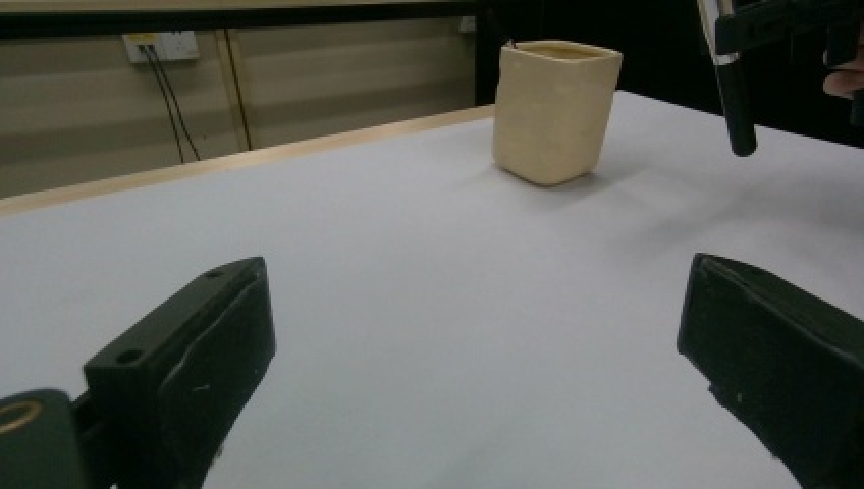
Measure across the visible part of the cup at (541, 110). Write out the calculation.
Real size ≈ 9.5 cm
Opposite edges: (497, 101), (605, 123)
Size in pixels = √((605 − 497)² + (123 − 101)²) = 110 px
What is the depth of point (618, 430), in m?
0.193
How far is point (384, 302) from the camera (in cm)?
26.2
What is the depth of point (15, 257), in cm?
29.1
